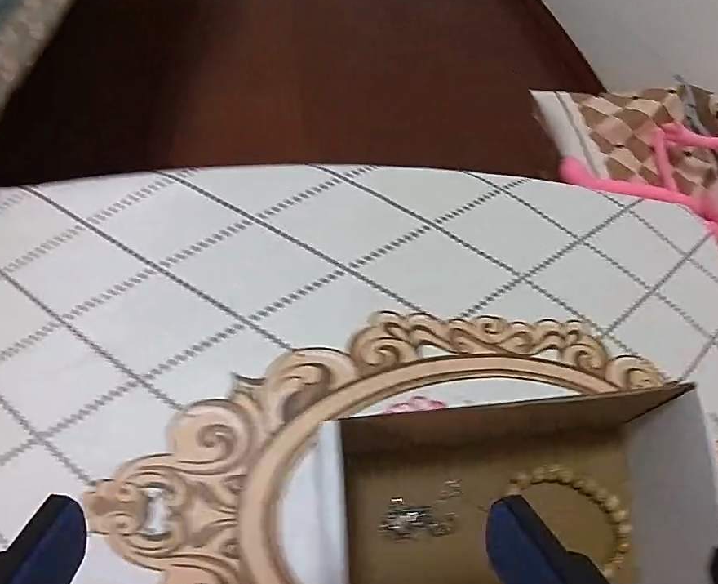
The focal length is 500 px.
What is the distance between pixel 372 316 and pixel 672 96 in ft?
2.734

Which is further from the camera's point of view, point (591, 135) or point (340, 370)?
point (591, 135)

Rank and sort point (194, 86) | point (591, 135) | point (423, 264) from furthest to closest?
point (194, 86), point (591, 135), point (423, 264)

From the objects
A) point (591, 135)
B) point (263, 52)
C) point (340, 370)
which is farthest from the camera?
point (263, 52)

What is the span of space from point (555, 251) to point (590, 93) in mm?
1090

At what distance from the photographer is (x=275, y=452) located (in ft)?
0.747

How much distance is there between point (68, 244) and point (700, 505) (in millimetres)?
376

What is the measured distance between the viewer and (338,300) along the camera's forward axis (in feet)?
0.894

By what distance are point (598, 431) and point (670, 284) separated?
0.145 metres

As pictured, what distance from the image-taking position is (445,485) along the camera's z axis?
0.745 ft

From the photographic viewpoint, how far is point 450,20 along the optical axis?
1.304 metres

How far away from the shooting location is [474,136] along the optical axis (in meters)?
1.048

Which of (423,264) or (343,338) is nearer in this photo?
(343,338)

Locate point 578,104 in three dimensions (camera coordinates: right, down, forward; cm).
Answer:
(37.9, -32.3, 75.3)

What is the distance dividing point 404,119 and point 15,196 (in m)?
0.881

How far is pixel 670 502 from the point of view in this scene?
0.202 metres

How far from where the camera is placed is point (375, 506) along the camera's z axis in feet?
0.716

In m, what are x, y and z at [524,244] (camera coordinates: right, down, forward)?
(0.106, -0.032, 0.309)

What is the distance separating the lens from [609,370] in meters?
0.274

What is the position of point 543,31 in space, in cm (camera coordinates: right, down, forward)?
(58.4, -79.9, 131.1)

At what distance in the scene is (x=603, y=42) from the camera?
3.447 ft

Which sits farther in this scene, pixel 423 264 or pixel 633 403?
pixel 423 264

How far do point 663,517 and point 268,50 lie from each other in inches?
47.88
